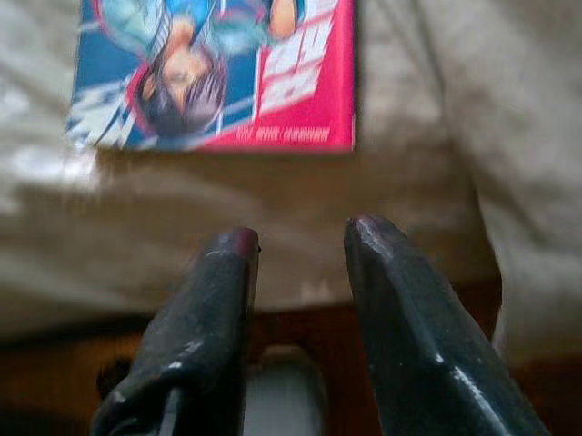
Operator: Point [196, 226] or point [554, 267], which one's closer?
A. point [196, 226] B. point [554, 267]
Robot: B. point [554, 267]
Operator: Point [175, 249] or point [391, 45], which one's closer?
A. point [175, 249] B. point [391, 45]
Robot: B. point [391, 45]
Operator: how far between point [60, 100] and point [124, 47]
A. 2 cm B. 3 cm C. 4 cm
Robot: C. 4 cm
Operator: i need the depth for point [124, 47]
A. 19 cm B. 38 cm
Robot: A. 19 cm
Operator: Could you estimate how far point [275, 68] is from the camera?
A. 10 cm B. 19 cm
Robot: B. 19 cm
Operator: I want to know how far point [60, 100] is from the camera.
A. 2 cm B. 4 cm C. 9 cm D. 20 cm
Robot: D. 20 cm
